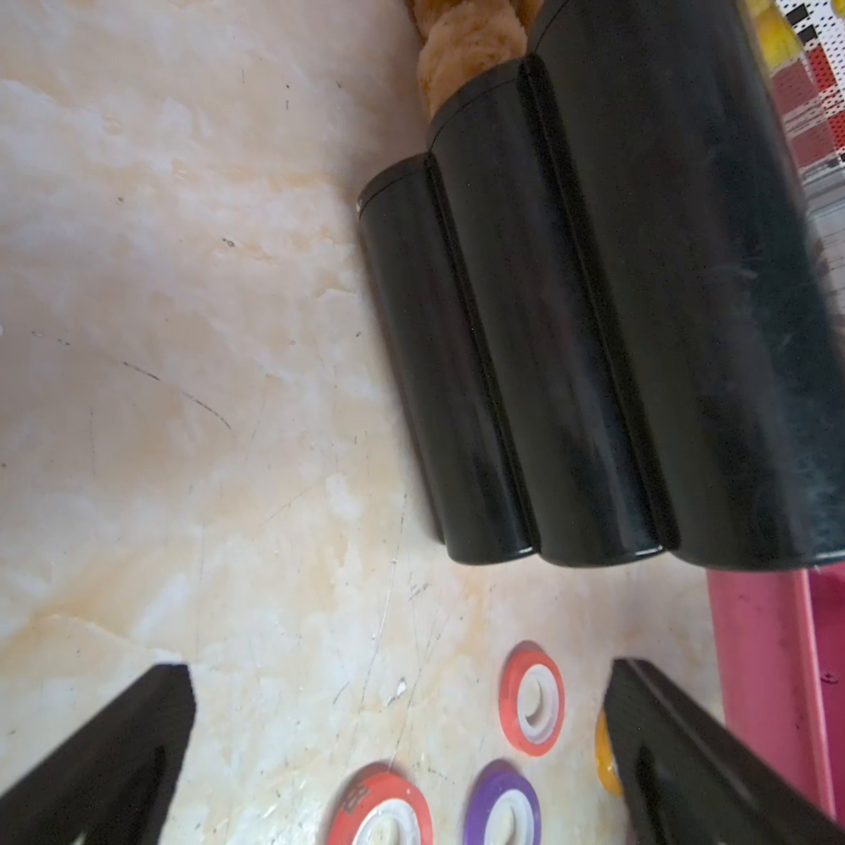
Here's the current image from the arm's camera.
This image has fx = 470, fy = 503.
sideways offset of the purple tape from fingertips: 2.3 in to the right
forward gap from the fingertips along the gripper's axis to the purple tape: 3.3 in
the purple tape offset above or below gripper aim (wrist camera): 7.7 in down
